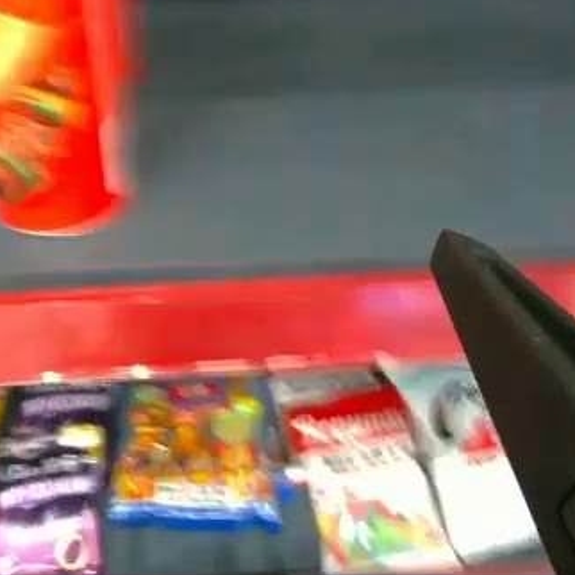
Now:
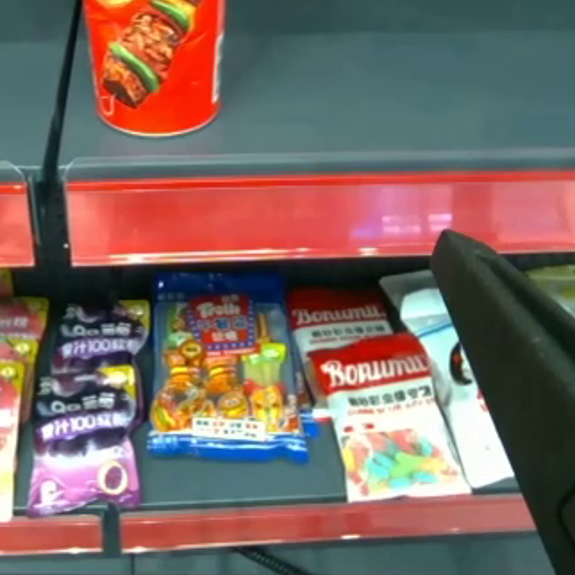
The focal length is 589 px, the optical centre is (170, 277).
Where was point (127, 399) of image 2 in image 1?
[90, 461]
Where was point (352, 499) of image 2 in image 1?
[328, 569]
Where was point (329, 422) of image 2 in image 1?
[304, 486]
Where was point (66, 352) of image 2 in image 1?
[28, 410]
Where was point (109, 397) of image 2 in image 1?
[71, 459]
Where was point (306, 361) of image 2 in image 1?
[279, 415]
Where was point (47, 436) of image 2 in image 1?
[4, 505]
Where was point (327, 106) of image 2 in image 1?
[246, 188]
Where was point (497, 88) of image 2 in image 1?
[440, 158]
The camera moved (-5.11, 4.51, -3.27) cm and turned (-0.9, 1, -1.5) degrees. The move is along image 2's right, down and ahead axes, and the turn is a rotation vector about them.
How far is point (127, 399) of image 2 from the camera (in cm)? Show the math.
Match in image 1: (90, 461)
Lens distortion: small
Without the rotation = (90, 461) rotated by (0.9, -1, 1.5) degrees = (75, 449)
Parallax in x = 75 - 127 = -52 px
Pixels from centre = 75 - 170 = -95 px
Depth = (focal length * move right - pixels from centre * move ahead) / parallax = (589 * (-5.11) - (-95) * (-3.27)) / (-52) = (-3009.79 - 310.65) / (-52) = -3320.44 / (-52) = 63.9 cm
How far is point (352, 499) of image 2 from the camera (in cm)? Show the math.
Match in image 1: (328, 569)
Lens distortion: small
Without the rotation = (328, 569) rotated by (0.9, -1, 1.5) degrees = (308, 560)
Parallax in y = 560 - 499 = 61 px
Pixels from centre = 560 - 277 = 283 px
Depth = (focal length * move down - pixels from centre * move ahead) / parallax = (589 * 4.51 - 283 * (-3.27)) / 61 = (2656.39 - (-925.41)) / 61 = 3581.8 / 61 = 58.7 cm
